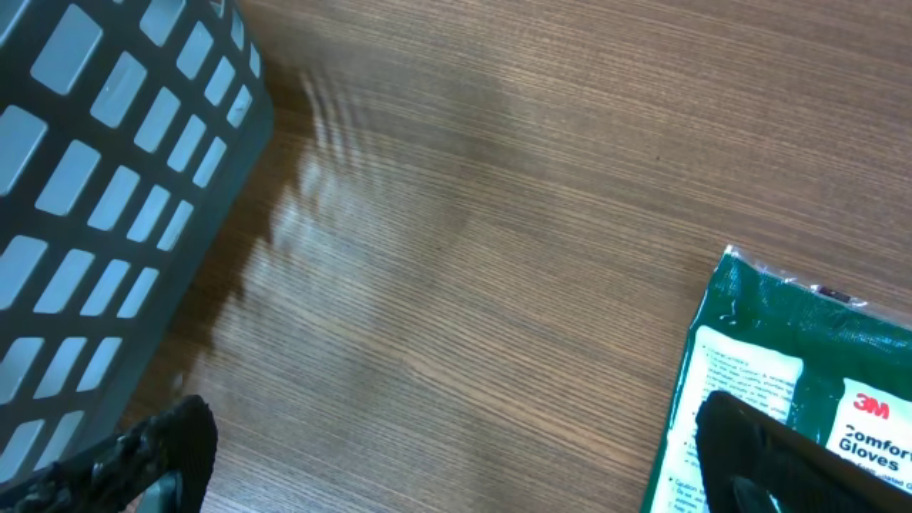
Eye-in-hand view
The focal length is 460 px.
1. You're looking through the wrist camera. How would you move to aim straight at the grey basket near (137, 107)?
12.6 centimeters left, 4.6 centimeters up.
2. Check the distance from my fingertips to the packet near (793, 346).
22.2 centimeters.
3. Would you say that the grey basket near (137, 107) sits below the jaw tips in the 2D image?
No.
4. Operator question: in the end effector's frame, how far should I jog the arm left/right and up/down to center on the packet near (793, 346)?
17.2 centimeters right, 7.2 centimeters down.
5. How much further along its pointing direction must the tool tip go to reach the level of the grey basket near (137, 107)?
11.8 centimeters.
